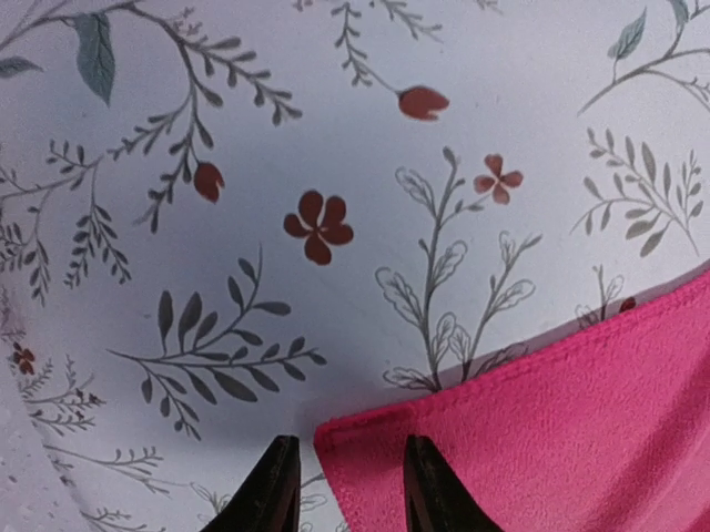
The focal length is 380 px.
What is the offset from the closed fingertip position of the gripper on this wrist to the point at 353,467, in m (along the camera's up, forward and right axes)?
(-0.009, 0.006, 0.000)

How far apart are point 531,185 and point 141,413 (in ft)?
0.44

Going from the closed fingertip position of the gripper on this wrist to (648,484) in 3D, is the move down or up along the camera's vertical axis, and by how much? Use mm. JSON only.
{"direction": "down", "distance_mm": 33}

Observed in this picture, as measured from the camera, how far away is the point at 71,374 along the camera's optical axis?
0.10 m

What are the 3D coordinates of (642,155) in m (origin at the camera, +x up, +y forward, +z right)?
(0.030, 0.082, 0.083)

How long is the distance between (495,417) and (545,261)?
0.148 ft

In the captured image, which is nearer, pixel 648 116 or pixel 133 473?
pixel 648 116

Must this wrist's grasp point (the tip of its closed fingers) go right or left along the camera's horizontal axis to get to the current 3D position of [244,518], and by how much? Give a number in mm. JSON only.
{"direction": "left", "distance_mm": 20}

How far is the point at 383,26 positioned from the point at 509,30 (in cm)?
3.3

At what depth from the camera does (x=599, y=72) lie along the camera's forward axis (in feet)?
0.26

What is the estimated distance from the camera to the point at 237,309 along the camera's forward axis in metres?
0.10

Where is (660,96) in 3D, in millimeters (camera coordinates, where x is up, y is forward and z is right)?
(49, 79, 92)

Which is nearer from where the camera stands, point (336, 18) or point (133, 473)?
point (336, 18)

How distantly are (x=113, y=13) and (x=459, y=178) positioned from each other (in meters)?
0.12

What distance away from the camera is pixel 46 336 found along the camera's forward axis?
0.334 feet

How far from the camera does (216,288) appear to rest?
0.10m

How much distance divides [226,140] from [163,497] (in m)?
0.12

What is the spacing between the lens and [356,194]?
0.09m

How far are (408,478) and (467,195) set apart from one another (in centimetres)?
7.4

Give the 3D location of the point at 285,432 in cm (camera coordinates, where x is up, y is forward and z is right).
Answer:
(-5.0, 10.0, -1.9)

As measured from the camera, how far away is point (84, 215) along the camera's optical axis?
94 millimetres

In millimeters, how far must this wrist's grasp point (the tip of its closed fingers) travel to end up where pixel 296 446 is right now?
16

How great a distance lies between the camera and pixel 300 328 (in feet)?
0.31

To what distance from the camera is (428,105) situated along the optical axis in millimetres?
85

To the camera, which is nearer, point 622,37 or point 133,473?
point 622,37
